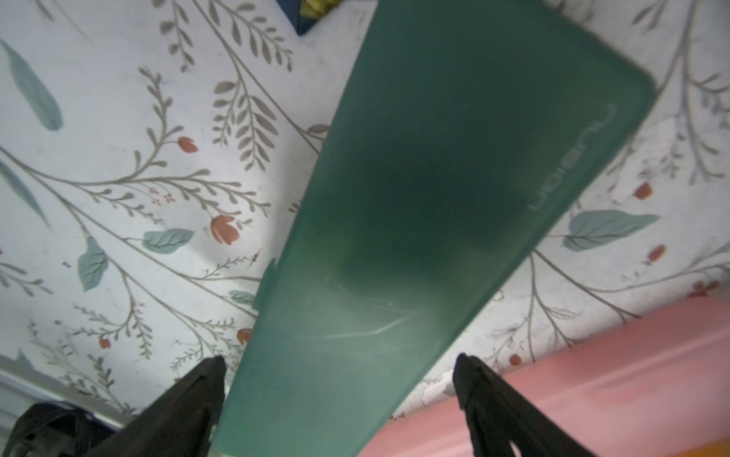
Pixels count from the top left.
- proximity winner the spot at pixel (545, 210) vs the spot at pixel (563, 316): the spot at pixel (545, 210)
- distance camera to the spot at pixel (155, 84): 85 mm
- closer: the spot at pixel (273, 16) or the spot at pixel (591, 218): the spot at pixel (273, 16)
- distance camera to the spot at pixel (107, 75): 85 mm
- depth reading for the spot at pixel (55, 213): 107 mm
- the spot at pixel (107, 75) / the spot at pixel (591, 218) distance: 179 mm
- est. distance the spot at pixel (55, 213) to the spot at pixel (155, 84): 73 mm
